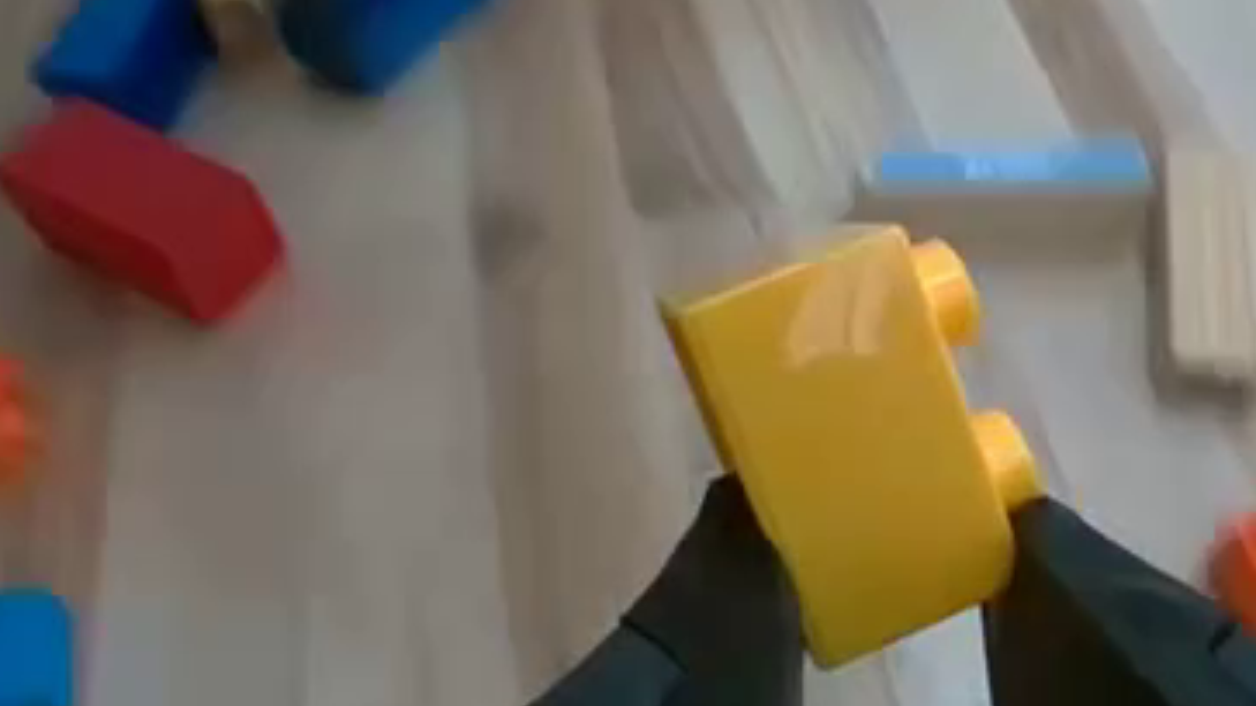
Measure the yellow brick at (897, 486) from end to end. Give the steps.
Physical size ≈ 3.2 cm
Opposite edges: (799, 262), (953, 614)
Apparent size = √((953 - 799)² + (614 - 262)²) = 384 px
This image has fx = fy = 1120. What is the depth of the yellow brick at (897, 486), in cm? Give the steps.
Depth = focal length · physical size / apparent size = 1120 · 3.2 / 384 = 9.3 cm
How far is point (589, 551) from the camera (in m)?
0.251
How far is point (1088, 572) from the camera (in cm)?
8.3
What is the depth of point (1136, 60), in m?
0.350
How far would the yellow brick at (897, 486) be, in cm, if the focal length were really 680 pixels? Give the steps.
Depth = focal length · physical size / apparent size = 680 · 3.2 / 384 = 5.7 cm
